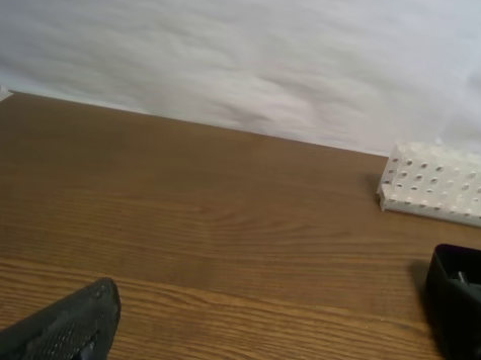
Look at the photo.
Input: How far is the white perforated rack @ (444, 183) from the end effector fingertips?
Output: approximately 43.5 cm
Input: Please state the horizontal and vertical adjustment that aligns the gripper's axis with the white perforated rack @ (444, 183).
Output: 21.4 cm to the right, 13.8 cm down
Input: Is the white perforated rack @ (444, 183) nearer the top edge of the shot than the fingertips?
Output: yes
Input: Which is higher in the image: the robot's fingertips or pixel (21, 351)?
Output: the robot's fingertips
